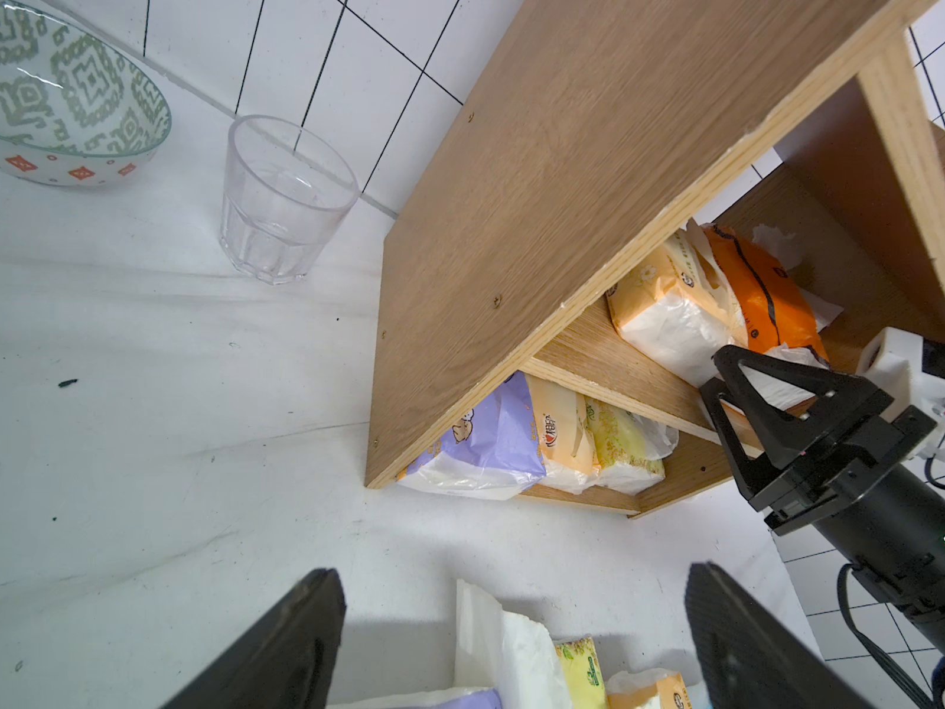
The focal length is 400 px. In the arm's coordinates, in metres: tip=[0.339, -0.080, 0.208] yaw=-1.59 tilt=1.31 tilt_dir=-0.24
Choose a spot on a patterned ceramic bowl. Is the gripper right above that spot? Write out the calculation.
Patterned ceramic bowl: at (29, 94)
Going straight down, the gripper lands at: (262, 677)
Error right in the image ≈ -0.251 m
Error up in the image ≈ 0.263 m
Image right, in the arm's axes = (cos(yaw), sin(yaw)) = (cos(-1.59), sin(-1.59)) = (-0.019, -1.000)
Image up, in the arm's axes = (-sin(yaw), cos(yaw)) = (1.000, -0.019)
Move = error right × image right + error up × image up = -0.251 × (-0.019, -1.000) + 0.263 × (1.000, -0.019) = (0.268, 0.246) m
Target = tip + move = (0.339, -0.080) + (0.268, 0.246) = (0.607, 0.166) m
Distance to move = √(0.268² + 0.246²) = 0.364 m
Lined up (within 0.02 m)? 0.364 ≥ 0.02, so no
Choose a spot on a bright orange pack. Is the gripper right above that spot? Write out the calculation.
Bright orange pack: at (777, 311)
Going straight down, the gripper lands at: (262, 677)
Error right in the image ≈ 0.234 m
Error up in the image ≈ 0.210 m
Image right, in the arm's axes = (cos(yaw), sin(yaw)) = (cos(-1.59), sin(-1.59)) = (-0.019, -1.000)
Image up, in the arm's axes = (-sin(yaw), cos(yaw)) = (1.000, -0.019)
Move = error right × image right + error up × image up = 0.234 × (-0.019, -1.000) + 0.210 × (1.000, -0.019) = (0.206, -0.238) m
Target = tip + move = (0.339, -0.080) + (0.206, -0.238) = (0.545, -0.318) m
Distance to move = √(0.206² + (-0.238)²) = 0.315 m
Lined up (within 0.02 m)? 0.315 ≥ 0.02, so no
